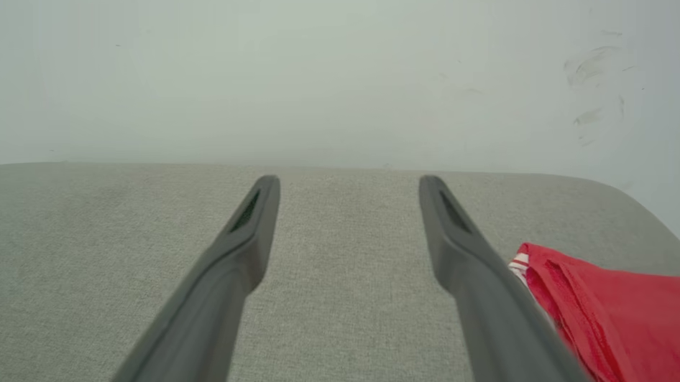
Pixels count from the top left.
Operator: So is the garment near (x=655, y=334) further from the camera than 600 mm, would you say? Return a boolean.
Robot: False
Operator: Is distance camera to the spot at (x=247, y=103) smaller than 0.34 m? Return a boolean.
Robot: False
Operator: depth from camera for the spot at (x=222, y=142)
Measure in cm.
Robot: 72.4 cm
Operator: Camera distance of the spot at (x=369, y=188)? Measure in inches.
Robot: 18.4 in
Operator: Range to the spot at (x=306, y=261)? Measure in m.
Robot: 0.351 m
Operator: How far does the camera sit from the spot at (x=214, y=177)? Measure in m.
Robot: 0.514 m
